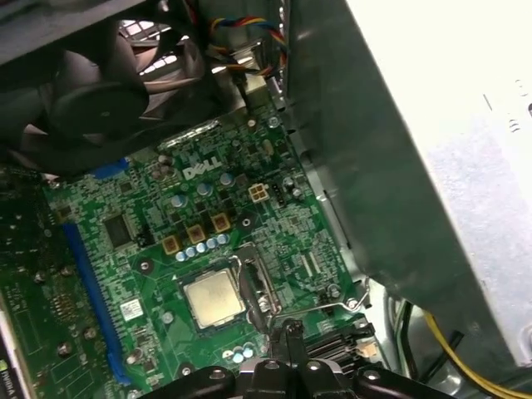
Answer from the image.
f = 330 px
Input: In 'the case fan is ___ the camera than the cpu', which phrase, farther from or closer to, would make the sentence wrong?
Output: farther from
Input: Looking from the bottom of the picture upward, is the cpu seen earlier than the case fan?
Output: yes
Input: If the wrist rolled 180 degrees so the camera is upside down, would the cpu show up to the right or left of the case fan?
Output: left
Input: The case fan would linger in the frame longest under a pan in which direction, right or left?
Output: left
Input: To focus on the cpu instead of the case fan, should a photographer set the lens farther or nearer?
Output: farther
Input: Zoomed in at the top of this image and scrolling down, which of the cpu or the case fan comes into view first?
Output: the case fan
